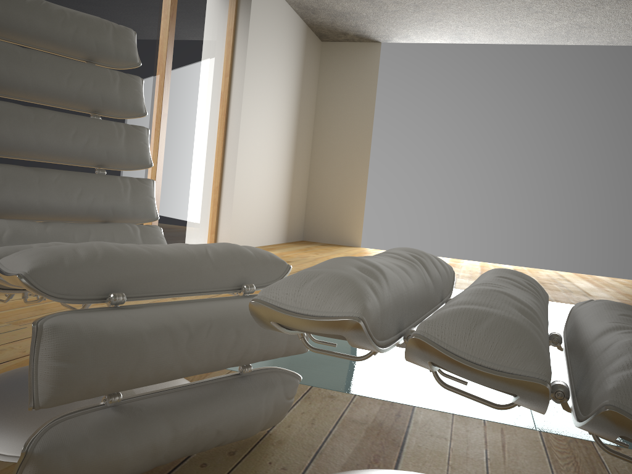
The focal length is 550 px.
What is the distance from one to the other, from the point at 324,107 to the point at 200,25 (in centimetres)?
267

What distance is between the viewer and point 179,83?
13.1 ft

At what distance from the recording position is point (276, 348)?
1.04 metres

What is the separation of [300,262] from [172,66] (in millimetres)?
1760

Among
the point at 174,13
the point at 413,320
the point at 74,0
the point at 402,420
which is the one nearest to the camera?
the point at 413,320

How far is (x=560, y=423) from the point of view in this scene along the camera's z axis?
1392 mm

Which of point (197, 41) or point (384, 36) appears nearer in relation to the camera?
point (197, 41)

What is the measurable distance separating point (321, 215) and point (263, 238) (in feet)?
4.48

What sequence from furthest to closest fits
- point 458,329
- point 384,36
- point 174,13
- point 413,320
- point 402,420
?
point 384,36 > point 174,13 > point 402,420 > point 413,320 > point 458,329

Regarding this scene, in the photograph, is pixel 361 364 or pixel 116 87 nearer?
pixel 116 87

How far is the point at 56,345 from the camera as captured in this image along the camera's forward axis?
750 millimetres

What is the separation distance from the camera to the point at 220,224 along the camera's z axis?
15.7 ft

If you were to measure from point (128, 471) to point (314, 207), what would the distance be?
19.4ft

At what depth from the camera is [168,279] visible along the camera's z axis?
0.97m

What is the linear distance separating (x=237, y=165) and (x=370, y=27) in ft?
7.88

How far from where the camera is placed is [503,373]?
1.51 ft

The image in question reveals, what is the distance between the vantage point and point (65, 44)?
4.87 feet

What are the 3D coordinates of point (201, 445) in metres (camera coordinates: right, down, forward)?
(-0.20, 0.40, 0.98)

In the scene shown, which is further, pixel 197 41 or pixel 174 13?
pixel 197 41

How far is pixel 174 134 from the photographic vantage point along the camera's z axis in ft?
13.2

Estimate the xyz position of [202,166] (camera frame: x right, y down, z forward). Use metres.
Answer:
(-0.93, -0.44, 4.46)

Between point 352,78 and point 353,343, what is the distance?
20.8 feet

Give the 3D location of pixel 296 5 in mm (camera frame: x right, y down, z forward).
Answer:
(-196, -2172, 5519)
